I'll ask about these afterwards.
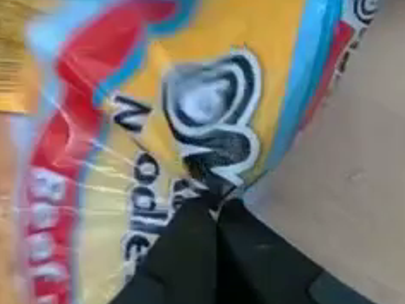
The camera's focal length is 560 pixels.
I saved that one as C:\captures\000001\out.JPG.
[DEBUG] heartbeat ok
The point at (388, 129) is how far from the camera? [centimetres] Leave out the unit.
17.0
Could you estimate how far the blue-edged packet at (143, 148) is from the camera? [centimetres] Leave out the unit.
11.9
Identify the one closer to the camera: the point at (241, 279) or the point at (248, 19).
point at (241, 279)
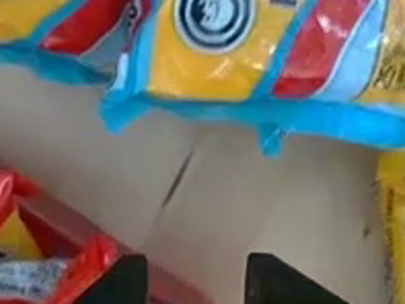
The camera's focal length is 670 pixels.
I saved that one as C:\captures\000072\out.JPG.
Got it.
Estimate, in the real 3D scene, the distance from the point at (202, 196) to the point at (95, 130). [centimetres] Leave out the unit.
5.9
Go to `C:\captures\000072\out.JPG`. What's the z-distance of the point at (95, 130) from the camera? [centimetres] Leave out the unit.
31.0
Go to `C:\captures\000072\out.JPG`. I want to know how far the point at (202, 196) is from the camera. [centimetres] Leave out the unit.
31.1
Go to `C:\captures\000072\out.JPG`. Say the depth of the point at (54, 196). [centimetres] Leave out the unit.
31.1
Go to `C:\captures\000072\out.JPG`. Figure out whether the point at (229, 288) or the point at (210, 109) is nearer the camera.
point at (210, 109)
